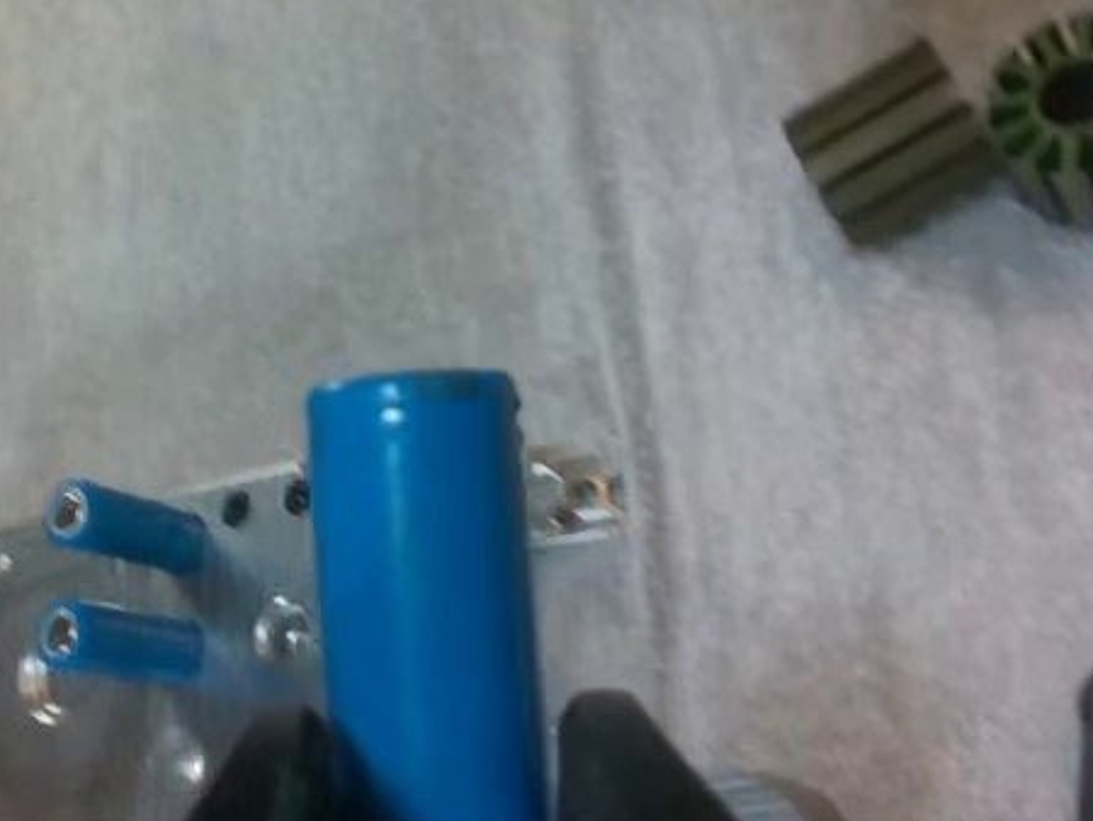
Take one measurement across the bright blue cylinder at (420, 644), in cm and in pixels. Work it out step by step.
Real size ≈ 1.5 cm
Endpoints: (320, 652), (533, 636)
Size in pixels = √((533 − 320)² + (652 − 636)²) = 214 px
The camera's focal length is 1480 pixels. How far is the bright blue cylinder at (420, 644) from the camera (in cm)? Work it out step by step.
Depth = focal length × real size / size in pixels = 1480 × 1.5 / 214 = 10.4 cm
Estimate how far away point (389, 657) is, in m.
0.10
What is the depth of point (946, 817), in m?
0.35
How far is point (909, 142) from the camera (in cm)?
36.0
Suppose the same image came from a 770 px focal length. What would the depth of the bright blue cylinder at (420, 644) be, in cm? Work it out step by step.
Depth = focal length × real size / size in pixels = 770 × 1.5 / 214 = 5.4 cm
